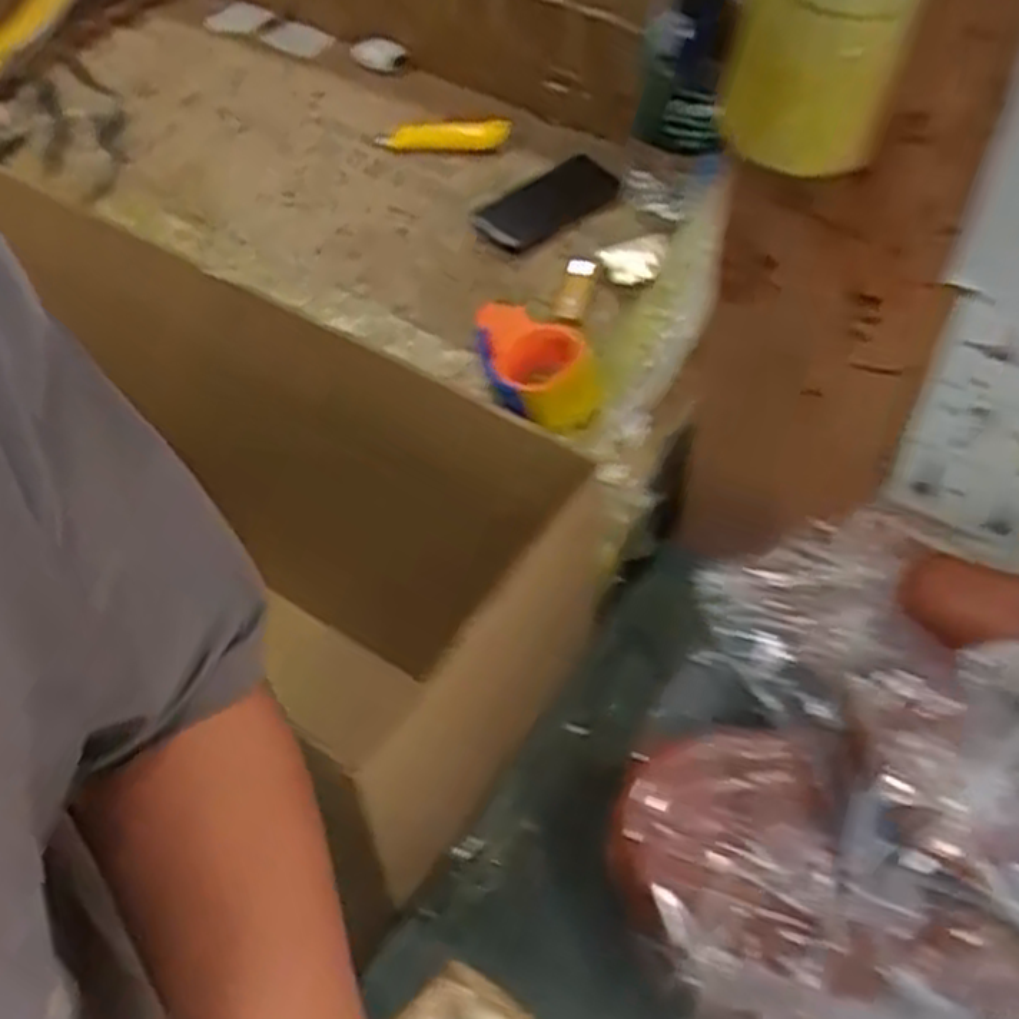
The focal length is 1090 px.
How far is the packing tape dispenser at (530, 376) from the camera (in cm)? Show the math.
Endpoints: (480, 308), (585, 426)
True size ≈ 13.9 cm
Size in pixels = √((585 - 480)² + (426 - 308)²) = 158 px
Distance = focal length · true size / size in pixels = 1090 · 13.9 / 158 = 95.9 cm
